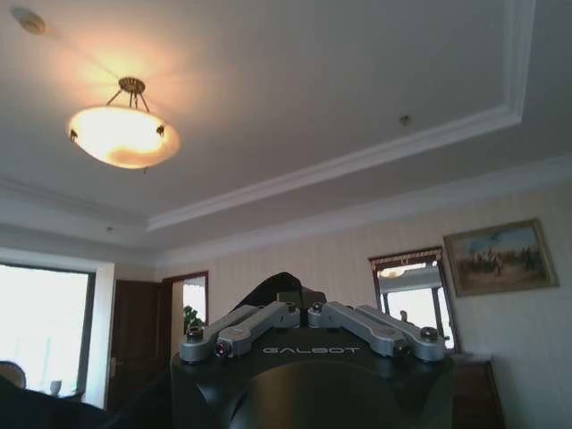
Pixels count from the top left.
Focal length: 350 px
further back: the point at (483,100) or the point at (304,198): point at (304,198)
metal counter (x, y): No metal counter visible.
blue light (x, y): Blue light not visible.
the ceiling light depth estimate (metres): 1.81
depth to the point at (251,23) (metres): 1.67
